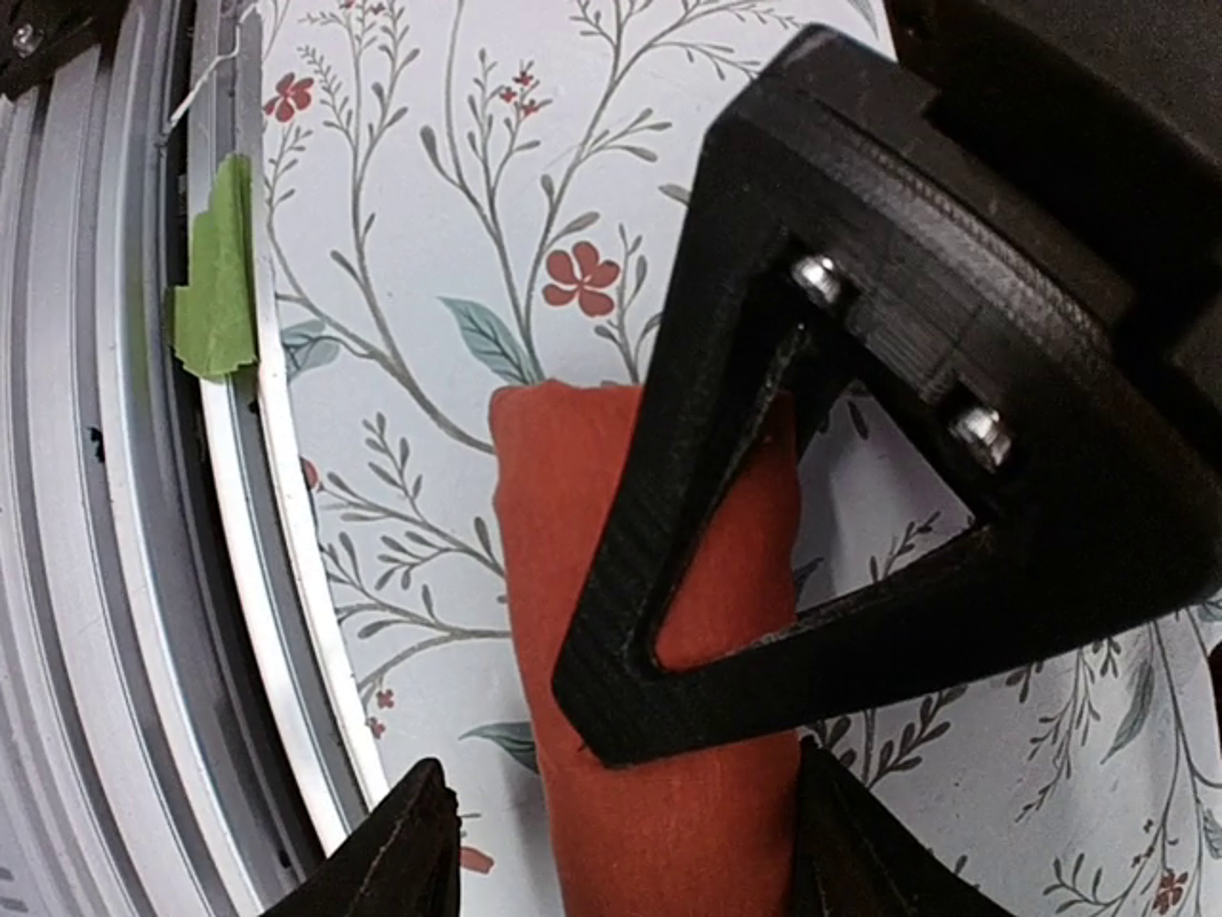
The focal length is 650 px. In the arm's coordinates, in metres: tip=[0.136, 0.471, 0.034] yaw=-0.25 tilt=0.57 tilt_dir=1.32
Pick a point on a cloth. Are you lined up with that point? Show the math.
Cloth: pixel (690, 831)
Spot straight below the gripper: (623, 787)
Gap right in the picture ≈ 0.008 m
Gap up in the picture ≈ -0.001 m
Picture right, in the arm's axes = (cos(yaw), sin(yaw)) = (cos(-0.25), sin(-0.25)) = (0.969, -0.247)
Picture up, in the arm's axes = (-sin(yaw), cos(yaw)) = (0.247, 0.969)
Move = gap right × picture right + gap up × picture up = 0.008 × (0.969, -0.247) + (-0.001) × (0.247, 0.969) = (0.008, -0.003) m
New position = tip + move = (0.136, 0.471) + (0.008, -0.003) = (0.144, 0.468) m
Length of the move = √(0.008² + (-0.003)²) = 0.009 m
Lined up (within 0.02 m)? 0.009 < 0.02, so yes
